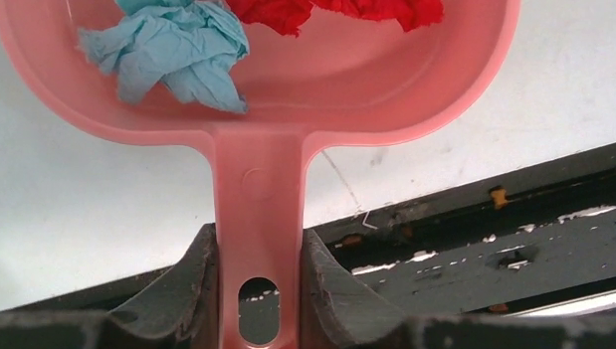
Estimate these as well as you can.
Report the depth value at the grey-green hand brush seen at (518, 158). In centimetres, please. not in this picture
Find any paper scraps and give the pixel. (166, 43)
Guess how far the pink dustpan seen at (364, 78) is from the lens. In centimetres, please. 15.7 cm
